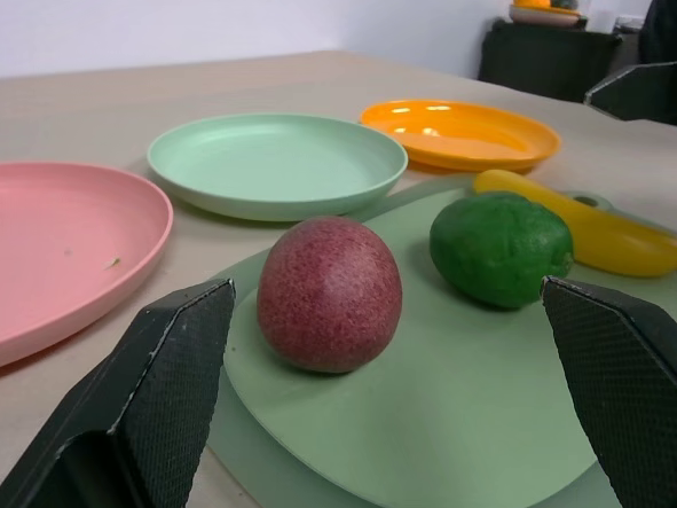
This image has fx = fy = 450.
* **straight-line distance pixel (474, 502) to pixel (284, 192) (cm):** 24
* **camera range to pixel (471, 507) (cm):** 14
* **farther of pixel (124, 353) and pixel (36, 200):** pixel (36, 200)
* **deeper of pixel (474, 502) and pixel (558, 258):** pixel (558, 258)
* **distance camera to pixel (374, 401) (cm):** 17
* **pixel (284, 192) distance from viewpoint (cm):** 32
